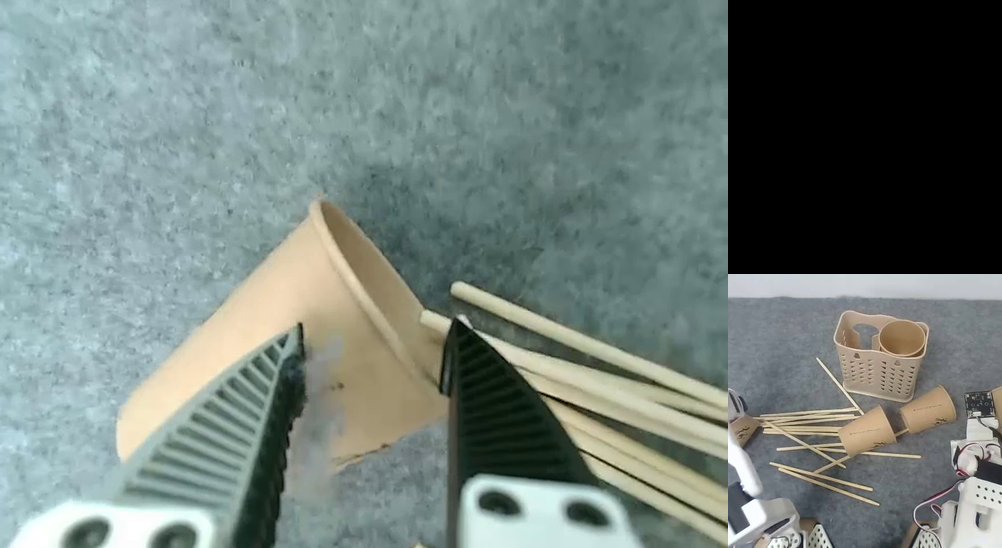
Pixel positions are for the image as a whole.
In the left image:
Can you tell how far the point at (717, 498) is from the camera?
0.184 m.
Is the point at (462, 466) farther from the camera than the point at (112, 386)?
no
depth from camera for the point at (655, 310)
The point at (655, 310) sits about 0.172 m away.
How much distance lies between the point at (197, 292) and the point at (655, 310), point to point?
I'd say 0.152 m.
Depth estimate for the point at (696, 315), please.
Roughly 0.172 m.
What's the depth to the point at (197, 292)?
The camera is 0.173 m from the point at (197, 292).
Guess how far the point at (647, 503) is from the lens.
That's 0.187 m.
